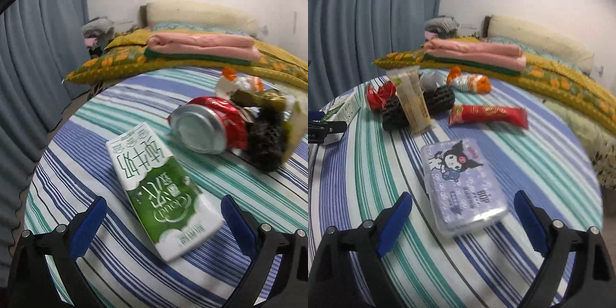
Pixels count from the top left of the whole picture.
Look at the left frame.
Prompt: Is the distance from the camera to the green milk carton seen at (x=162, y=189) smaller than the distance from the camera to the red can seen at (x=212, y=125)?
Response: Yes.

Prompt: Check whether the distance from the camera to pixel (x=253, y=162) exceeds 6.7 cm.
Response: Yes.

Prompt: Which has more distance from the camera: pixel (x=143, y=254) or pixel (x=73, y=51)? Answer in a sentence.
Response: Seen from the camera, of pixel (x=73, y=51) and pixel (x=143, y=254) the further one is pixel (x=73, y=51).

